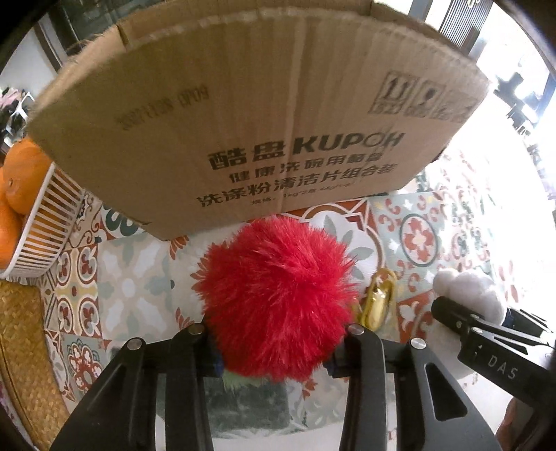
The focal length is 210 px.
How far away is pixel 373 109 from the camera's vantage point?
73mm

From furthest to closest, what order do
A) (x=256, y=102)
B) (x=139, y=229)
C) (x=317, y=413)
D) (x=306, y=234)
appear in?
(x=139, y=229) → (x=317, y=413) → (x=306, y=234) → (x=256, y=102)

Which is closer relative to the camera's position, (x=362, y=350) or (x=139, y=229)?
(x=362, y=350)

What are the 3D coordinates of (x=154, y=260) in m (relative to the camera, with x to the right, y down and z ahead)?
(-0.105, 0.021, 0.165)

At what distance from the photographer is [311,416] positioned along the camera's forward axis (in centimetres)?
12.9

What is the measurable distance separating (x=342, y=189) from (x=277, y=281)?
109 mm

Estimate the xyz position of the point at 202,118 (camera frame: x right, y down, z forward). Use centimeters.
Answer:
(-2.5, -4.0, 6.2)

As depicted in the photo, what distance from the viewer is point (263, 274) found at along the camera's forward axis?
0.071m

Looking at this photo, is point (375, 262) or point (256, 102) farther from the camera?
point (375, 262)

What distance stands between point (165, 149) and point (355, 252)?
0.510 ft

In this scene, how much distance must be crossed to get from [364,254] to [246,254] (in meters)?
0.126

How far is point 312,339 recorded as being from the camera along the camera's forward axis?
0.222ft

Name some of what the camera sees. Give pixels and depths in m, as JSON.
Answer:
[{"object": "red fluffy toy", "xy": [278, 298], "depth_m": 0.067}, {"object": "cardboard box", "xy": [243, 115], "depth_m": 0.066}, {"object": "patterned tablecloth", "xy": [139, 288], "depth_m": 0.157}, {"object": "gold clasp", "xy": [377, 300], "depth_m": 0.146}]

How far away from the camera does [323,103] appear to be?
6.7cm

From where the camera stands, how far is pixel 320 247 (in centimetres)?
8.3

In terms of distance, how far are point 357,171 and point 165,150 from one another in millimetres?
113

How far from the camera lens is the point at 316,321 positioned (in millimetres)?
68

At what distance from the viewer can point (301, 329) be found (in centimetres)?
6.6
